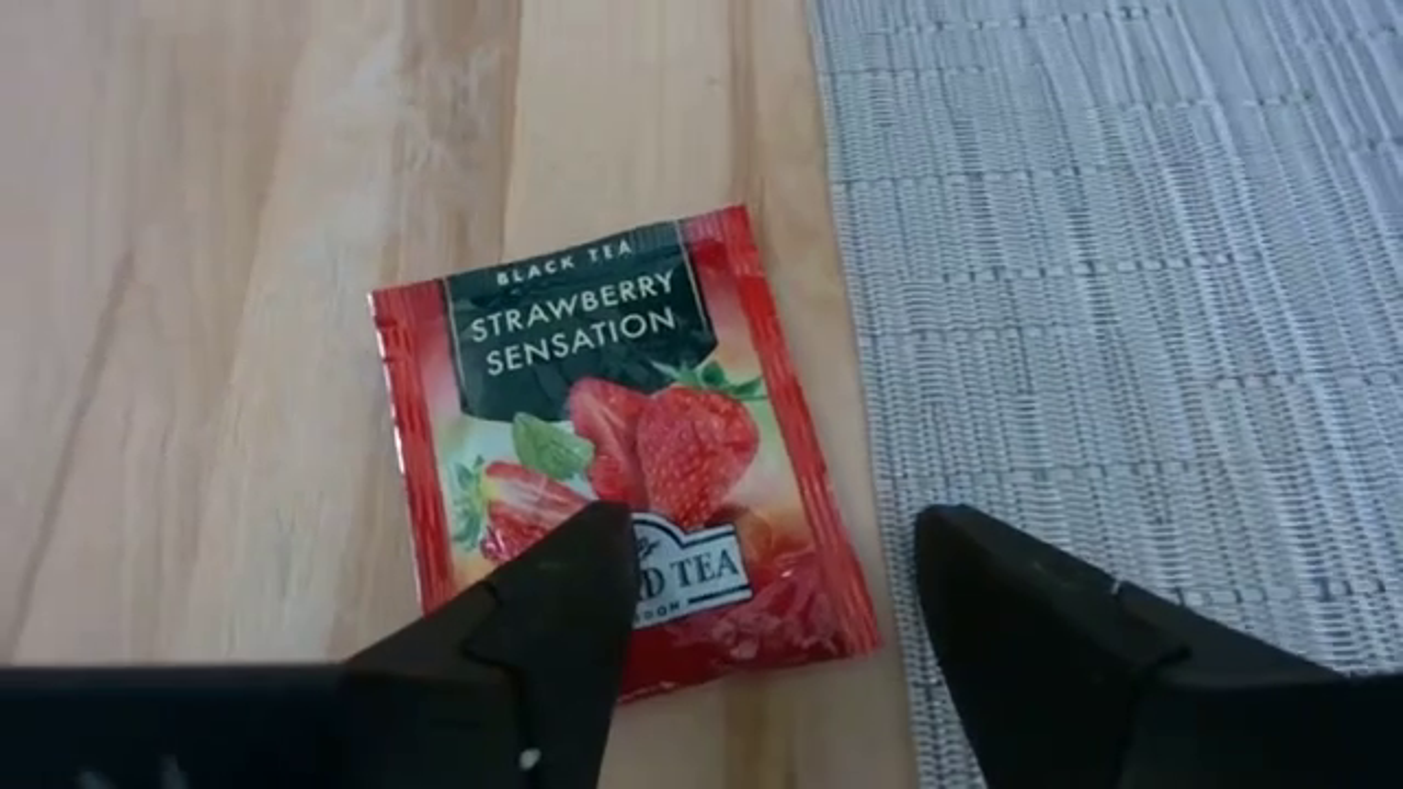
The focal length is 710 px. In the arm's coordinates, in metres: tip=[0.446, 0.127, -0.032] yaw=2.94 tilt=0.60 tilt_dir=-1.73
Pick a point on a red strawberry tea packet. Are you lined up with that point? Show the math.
Red strawberry tea packet: pixel (625, 448)
Where the gripper would land if lowered straight down: (776, 514)
Offset right in the image: about -0.024 m
Offset up in the image: about 0.010 m
Image right, in the arm's axes = (cos(yaw), sin(yaw)) = (cos(2.94), sin(2.94)) = (-0.980, 0.200)
Image up, in the arm's axes = (-sin(yaw), cos(yaw)) = (-0.200, -0.980)
Move = offset right * image right + offset up * image up = -0.024 * (-0.980, 0.200) + 0.010 * (-0.200, -0.980) = (0.022, -0.015) m
New position = tip + move = (0.446, 0.127) + (0.022, -0.015) = (0.468, 0.112) m
Distance to move = sqrt(0.022^2 + (-0.015)^2) = 0.027 m
Lined up (within 0.02 m)? 0.027 >= 0.02, so no
